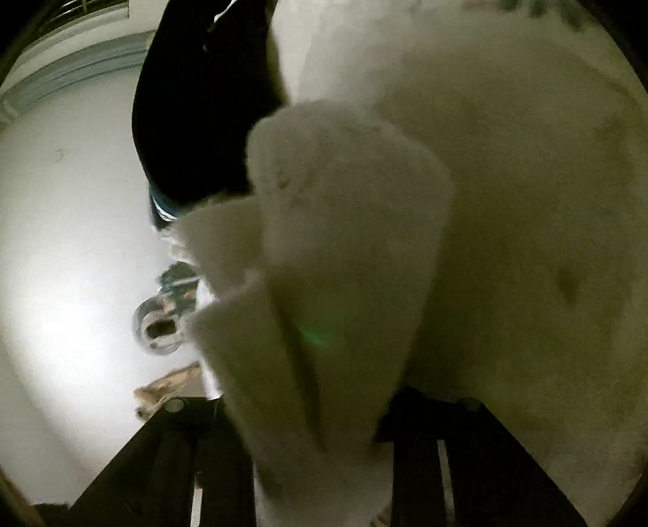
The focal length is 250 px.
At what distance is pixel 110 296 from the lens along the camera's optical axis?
1354 millimetres

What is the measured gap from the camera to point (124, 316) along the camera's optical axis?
1434 millimetres

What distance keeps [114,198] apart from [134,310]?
84.7 centimetres

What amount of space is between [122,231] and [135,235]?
11.4 centimetres

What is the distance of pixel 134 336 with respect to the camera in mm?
1481

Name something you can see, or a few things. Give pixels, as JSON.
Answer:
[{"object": "glass jar", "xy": [158, 328]}]

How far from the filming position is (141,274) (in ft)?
4.815

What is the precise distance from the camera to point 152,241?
1473 millimetres

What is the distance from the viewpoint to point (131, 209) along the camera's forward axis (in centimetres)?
133.6

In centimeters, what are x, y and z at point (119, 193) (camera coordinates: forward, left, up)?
(124.9, 143.1, 57.3)

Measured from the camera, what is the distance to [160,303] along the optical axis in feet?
4.795

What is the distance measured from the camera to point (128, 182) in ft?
4.161

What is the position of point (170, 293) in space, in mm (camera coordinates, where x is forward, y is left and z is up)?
(1368, 964, -119)
